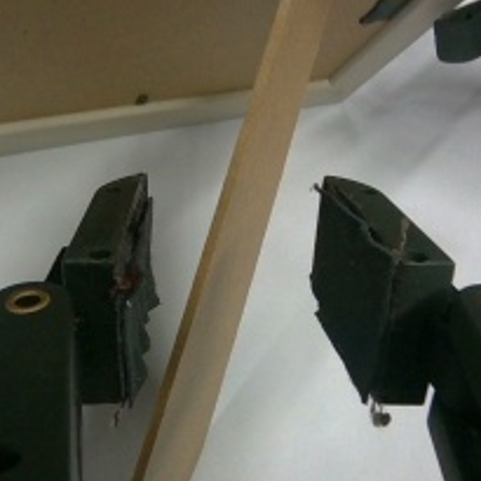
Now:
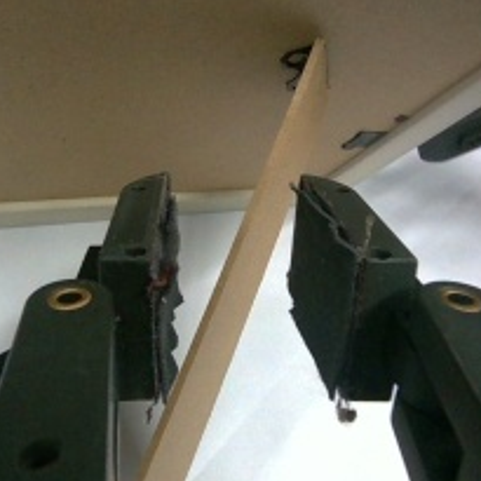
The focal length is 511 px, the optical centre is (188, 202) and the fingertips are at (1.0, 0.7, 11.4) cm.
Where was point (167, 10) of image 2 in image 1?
out of view
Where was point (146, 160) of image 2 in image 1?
[129, 56]
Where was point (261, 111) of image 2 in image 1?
out of view
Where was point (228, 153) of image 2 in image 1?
[227, 39]
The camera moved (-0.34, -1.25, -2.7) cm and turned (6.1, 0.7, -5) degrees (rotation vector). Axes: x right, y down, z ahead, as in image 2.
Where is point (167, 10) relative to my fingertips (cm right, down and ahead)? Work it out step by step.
In image 1: out of view, so can't triangulate
Estimated depth ≈ 13.4 cm
Right of the camera = (x - centre x) · depth / focal length = (167 - 188) · 13.4 / 511 = -0.6 cm
Down from the camera = (y - centre y) · depth / focal length = (10 - 202) · 13.4 / 511 = -5.0 cm
From the fingertips = (right, down, depth) - fingertips = (-0.6, -5.0, 13.4) - (1.0, 0.7, 11.4) = (-1.6, -5.7, 2.0) cm
Is that point where the fingertips would close? no
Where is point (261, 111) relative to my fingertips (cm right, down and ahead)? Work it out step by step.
In image 1: out of view, so can't triangulate
Estimated depth ≈ 19.9 cm
Right of the camera = (x - centre x) · depth / focal length = (261 - 188) · 19.9 / 511 = 2.8 cm
Down from the camera = (y - centre y) · depth / focal length = (111 - 202) · 19.9 / 511 = -3.5 cm
From the fingertips = (right, down, depth) - fingertips = (2.8, -3.5, 19.9) - (1.0, 0.7, 11.4) = (1.8, -4.2, 8.5) cm
Is that point where the fingertips would close? no
